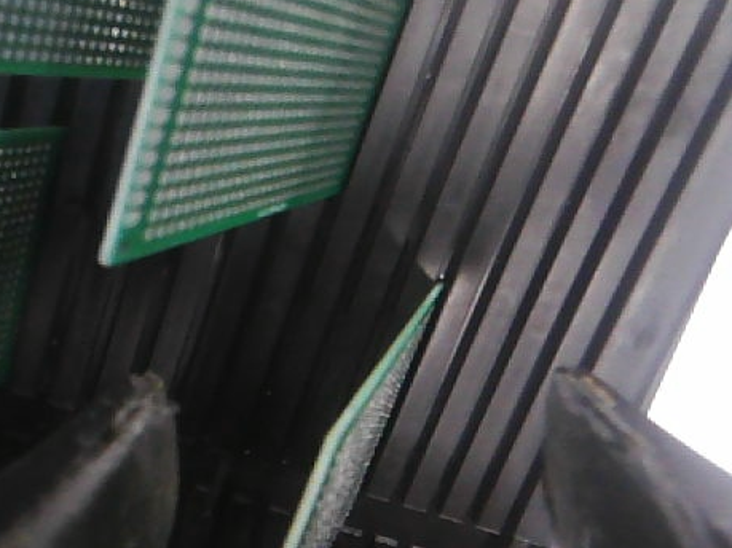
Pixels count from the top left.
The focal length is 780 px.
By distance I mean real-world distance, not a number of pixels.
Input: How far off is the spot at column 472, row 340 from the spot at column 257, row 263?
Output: Approximately 5.0 cm
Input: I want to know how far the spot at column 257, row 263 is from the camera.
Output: Approximately 16.6 cm
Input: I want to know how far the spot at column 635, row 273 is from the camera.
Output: Approximately 16.8 cm
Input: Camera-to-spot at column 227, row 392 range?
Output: Approximately 17.6 cm
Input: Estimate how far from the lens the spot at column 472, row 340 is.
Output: Approximately 17.3 cm
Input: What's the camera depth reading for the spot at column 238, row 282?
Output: Approximately 16.7 cm
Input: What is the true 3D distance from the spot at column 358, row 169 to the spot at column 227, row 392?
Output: Approximately 5.9 cm
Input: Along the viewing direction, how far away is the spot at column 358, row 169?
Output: Approximately 15.9 cm
